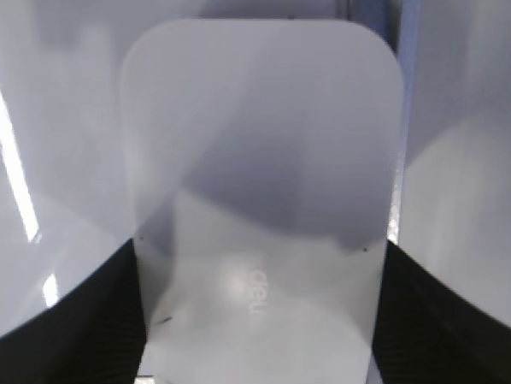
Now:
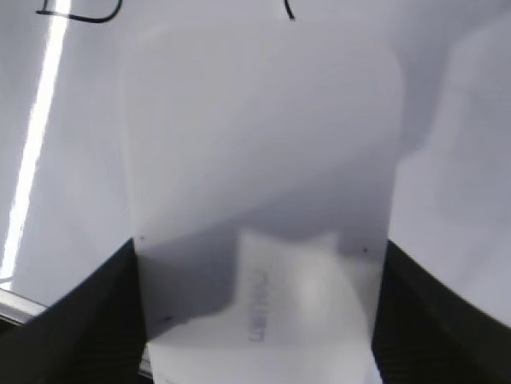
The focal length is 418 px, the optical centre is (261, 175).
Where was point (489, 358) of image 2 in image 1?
on the gripper
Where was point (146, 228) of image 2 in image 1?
moved
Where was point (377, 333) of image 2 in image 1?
on the gripper
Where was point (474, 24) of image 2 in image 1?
out of view
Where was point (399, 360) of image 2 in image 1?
on the gripper
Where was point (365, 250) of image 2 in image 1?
moved
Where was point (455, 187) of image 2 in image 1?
out of view
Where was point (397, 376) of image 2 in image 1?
on the gripper
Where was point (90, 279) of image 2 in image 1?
on the gripper
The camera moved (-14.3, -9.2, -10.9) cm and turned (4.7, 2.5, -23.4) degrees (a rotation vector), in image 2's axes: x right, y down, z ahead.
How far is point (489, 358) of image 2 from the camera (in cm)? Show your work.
In image 1: it moves with the camera, so can't triangulate
Depth by eye ≈ 6.5 cm
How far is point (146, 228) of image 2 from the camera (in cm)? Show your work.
In image 1: it moved, so can't triangulate
Depth by eye ≈ 10.3 cm
